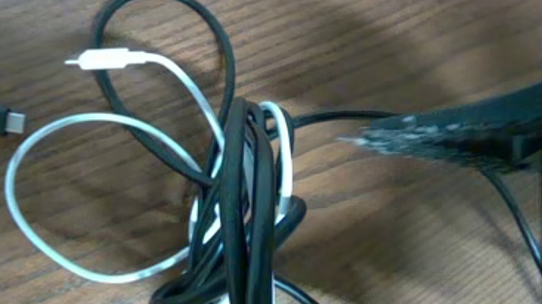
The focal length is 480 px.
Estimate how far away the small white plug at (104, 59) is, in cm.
21.8
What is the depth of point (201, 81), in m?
0.234
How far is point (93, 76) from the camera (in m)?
0.221
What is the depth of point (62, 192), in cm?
20.9
